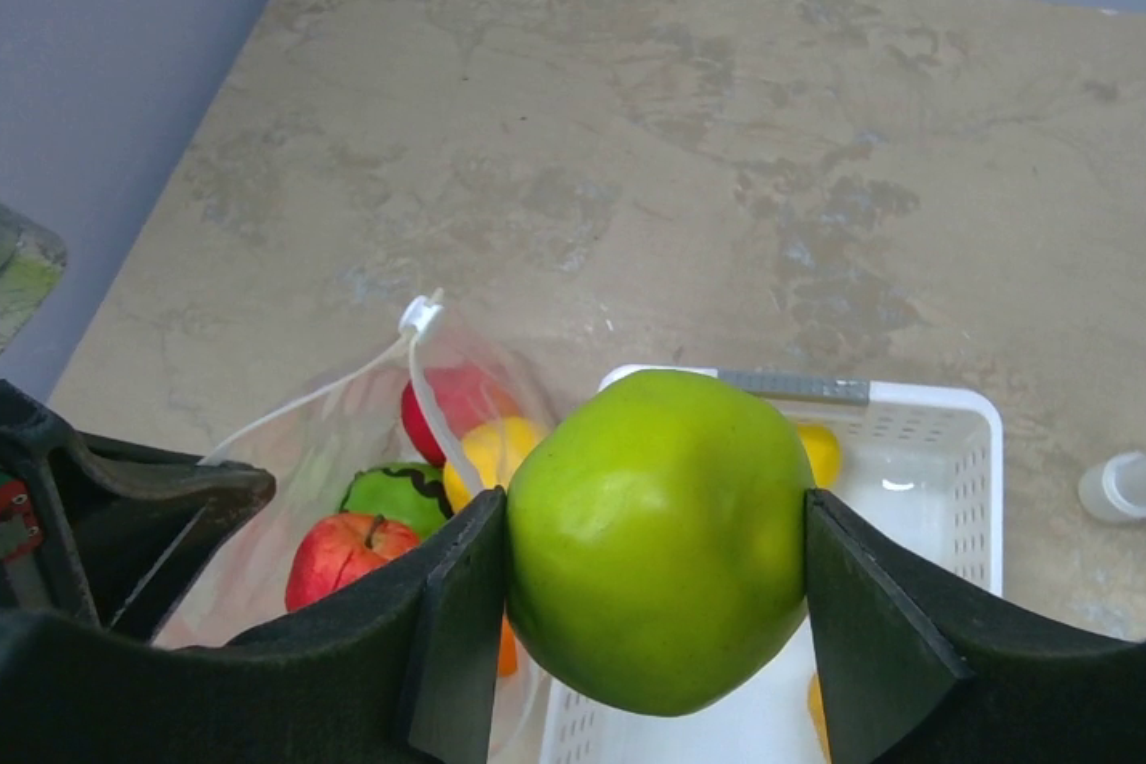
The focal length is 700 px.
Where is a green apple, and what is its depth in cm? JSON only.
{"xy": [658, 516], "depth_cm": 11.9}
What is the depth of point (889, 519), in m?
0.419
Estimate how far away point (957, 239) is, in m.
0.465
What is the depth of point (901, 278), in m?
0.464
